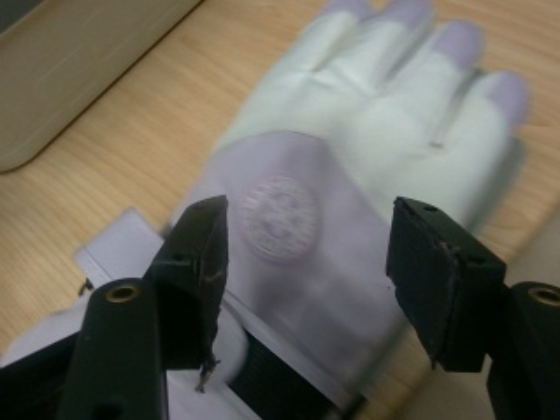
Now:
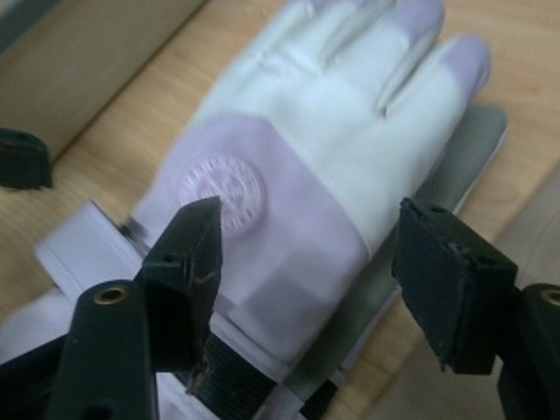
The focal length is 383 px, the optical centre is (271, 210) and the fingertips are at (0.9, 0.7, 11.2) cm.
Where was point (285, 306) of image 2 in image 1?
[340, 329]
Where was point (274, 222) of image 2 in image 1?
[327, 245]
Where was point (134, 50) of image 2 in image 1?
[141, 32]
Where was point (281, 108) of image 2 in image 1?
[336, 130]
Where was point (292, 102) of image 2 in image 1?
[346, 125]
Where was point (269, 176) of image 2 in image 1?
[324, 201]
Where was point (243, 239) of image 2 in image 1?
[301, 262]
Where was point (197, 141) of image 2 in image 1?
[252, 157]
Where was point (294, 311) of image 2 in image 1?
[347, 334]
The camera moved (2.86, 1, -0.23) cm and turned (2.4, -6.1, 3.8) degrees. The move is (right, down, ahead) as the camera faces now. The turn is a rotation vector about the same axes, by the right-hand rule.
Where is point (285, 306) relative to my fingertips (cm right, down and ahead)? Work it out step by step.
In image 1: (340, 329)
Lens distortion: small
Corrected for the turn = (340, 329) rotated by (-2.4, 6.1, -3.8) degrees = (393, 344)
Parallax in x = 393 - 285 = 108 px
Pixels from centre = 393 - 271 = 122 px
Depth = (focal length × move right - pixels from centre × move ahead) / parallax = (383 × 2.86 - 122 × (-0.23)) / 108 = (1095.38 - (-28.06)) / 108 = 1123.44 / 108 = 10.4 cm
Right of the camera = (x - centre x) × depth / focal length = (285 - 271) × 10.4 / 383 = 0.4 cm
Down from the camera = (y - centre y) × depth / focal length = (306 - 210) × 10.4 / 383 = 2.6 cm
From the fingertips = (right, down, depth) - fingertips = (0.4, 2.6, 10.4) - (0.9, 0.7, 11.2) = (-0.5, 1.9, -0.8) cm
Would the fingertips close on that exact spot? maybe
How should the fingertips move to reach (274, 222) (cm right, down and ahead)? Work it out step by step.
In image 1: (327, 245)
Lens distortion: small
Corrected for the turn = (327, 245) rotated by (-2.4, 6.1, -3.8) degrees = (373, 257)
Parallax in x = 373 - 274 = 99 px
Pixels from centre = 373 - 271 = 102 px
Depth = (focal length × move right - pixels from centre × move ahead) / parallax = (383 × 2.86 - 102 × (-0.23)) / 99 = (1095.38 - (-23.46)) / 99 = 1118.84 / 99 = 11.3 cm
Right of the camera = (x - centre x) × depth / focal length = (274 - 271) × 11.3 / 383 = 0.1 cm
Down from the camera = (y - centre y) × depth / focal length = (222 - 210) × 11.3 / 383 = 0.4 cm
From the fingertips = (right, down, depth) - fingertips = (0.1, 0.4, 11.3) - (0.9, 0.7, 11.2) = (-0.8, -0.3, 0.1) cm
Would the fingertips close on that exact spot? yes
